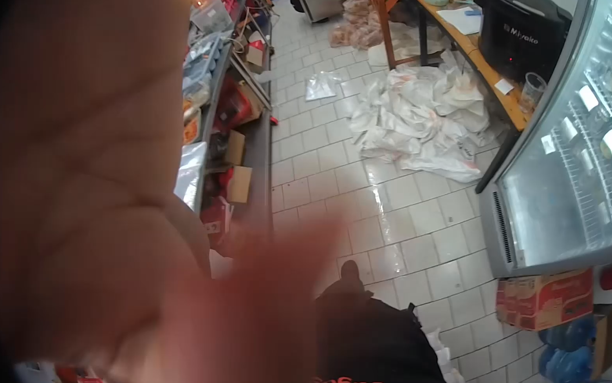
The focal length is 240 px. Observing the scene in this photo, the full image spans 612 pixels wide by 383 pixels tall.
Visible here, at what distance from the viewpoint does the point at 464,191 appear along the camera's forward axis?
133.9 cm

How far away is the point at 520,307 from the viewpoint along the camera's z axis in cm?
63.3

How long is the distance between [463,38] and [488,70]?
10.28 inches

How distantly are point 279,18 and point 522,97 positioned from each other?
11.651 ft

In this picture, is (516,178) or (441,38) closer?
(516,178)

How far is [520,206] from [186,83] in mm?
1930

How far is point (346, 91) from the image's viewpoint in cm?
193.8

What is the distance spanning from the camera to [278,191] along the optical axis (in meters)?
1.999

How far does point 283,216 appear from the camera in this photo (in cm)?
187.7

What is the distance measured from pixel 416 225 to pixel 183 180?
1261 millimetres

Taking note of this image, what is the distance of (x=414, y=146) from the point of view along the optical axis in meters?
1.429

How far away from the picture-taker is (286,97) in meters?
2.188

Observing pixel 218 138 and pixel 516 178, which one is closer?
pixel 516 178

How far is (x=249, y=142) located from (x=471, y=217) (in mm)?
1757

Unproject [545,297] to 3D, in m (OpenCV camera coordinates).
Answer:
(0.904, 0.435, 0.507)

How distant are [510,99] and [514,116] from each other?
94 mm

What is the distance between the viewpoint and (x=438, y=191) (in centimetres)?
136.4

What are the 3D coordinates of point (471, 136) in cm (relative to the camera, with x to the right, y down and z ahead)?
(113.2, -38.2, 134.3)

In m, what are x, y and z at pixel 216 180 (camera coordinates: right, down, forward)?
(-0.583, -0.069, 1.492)

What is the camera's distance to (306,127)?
198.7 centimetres

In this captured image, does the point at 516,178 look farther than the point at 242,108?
No
